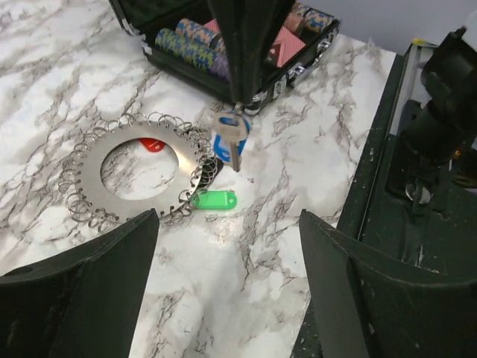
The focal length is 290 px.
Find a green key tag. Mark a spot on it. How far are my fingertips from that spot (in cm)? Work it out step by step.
Where the fingertips would meet: at (228, 219), depth ~ 14.9 cm
Green key tag: at (219, 199), depth ~ 31.8 cm
Ahead = object depth - fingertip depth = 31.8 - 14.9 = 16.9 cm
Right of the fingertips ~ -1.7 cm
Down from the fingertips ~ 0.0 cm
Distance = sqrt(ahead**2 + right**2 + down**2) = sqrt(16.9**2 + (-1.7)**2 + 0.0**2) = 17.0 cm
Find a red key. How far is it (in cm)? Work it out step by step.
Location: (154, 145)
Opposite edges: (141, 143), (163, 147)
Size in the image = sqrt((163 - 141)**2 + (147 - 143)**2) = 22 px
Actual size ~ 2.8 cm
Depth = focal length * actual size / size in the image = 290 * 2.8 / 22 = 36.9 cm
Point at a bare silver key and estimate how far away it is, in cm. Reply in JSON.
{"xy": [229, 124], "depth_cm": 19.1}
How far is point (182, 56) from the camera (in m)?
0.413
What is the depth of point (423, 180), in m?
0.359
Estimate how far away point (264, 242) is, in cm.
30.0
